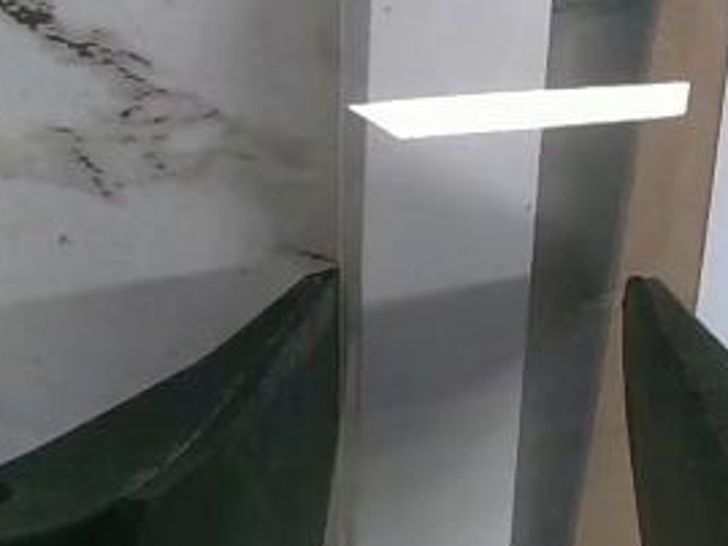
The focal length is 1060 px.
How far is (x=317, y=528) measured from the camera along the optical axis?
5.32 inches

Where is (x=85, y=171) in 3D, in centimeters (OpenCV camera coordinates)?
(-3.6, -1.4, 14.5)

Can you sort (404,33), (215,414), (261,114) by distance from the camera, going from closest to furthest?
(215,414)
(404,33)
(261,114)

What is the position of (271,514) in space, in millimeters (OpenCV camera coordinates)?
(-9, 24, 111)

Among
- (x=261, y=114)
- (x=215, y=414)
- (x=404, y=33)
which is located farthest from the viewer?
(x=261, y=114)

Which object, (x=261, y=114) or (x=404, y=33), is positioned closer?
(x=404, y=33)

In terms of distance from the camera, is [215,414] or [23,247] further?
[23,247]

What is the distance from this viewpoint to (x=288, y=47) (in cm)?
15.0

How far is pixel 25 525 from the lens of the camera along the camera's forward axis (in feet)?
0.232

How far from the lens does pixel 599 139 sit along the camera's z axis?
14.9 centimetres

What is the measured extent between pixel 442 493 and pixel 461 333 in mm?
25

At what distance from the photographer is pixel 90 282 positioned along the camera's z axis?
0.149 m

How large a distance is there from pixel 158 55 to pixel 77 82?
0.035ft

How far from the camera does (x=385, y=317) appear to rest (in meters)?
0.146

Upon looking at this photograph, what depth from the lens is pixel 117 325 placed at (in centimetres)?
15.2

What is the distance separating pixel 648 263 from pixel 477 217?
0.031 metres

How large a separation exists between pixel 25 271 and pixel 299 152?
39 millimetres

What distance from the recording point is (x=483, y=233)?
0.474 ft

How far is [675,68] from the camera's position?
0.481 feet

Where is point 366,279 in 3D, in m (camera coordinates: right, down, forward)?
(0.001, 0.001, 0.143)

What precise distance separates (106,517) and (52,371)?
0.081 m

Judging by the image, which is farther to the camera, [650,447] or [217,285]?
[217,285]

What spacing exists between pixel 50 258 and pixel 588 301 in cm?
7.6
